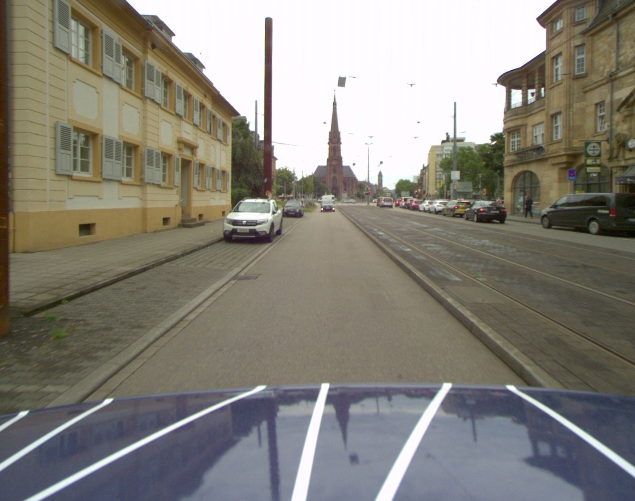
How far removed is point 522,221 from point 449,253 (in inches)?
725

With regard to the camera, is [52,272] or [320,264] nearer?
[52,272]

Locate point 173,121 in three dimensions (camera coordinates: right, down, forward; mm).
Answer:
(-6196, -5536, 14999)

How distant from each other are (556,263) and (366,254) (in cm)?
468

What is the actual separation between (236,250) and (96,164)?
487cm

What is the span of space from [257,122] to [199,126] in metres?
23.7

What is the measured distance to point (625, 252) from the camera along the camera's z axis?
420 inches

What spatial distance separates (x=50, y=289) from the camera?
6293 mm

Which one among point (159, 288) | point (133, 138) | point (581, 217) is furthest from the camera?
point (581, 217)

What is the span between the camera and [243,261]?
10.1 metres

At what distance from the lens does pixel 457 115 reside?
134 ft

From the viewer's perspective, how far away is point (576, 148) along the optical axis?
22.2 metres

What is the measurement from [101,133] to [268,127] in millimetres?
12231

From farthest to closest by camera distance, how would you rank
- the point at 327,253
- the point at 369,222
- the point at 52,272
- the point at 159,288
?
the point at 369,222
the point at 327,253
the point at 52,272
the point at 159,288

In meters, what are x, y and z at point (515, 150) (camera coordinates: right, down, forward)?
(17.18, -8.69, 30.08)

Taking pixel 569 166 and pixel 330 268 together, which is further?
pixel 569 166

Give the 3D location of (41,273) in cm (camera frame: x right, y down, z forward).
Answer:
(-541, 42, 731)

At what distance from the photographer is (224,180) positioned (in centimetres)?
2413

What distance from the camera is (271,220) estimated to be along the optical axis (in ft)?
43.5

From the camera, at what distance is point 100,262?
28.3 ft

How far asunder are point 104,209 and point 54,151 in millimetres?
2657

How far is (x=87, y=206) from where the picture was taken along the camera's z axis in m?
10.4

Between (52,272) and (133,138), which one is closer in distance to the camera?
(52,272)
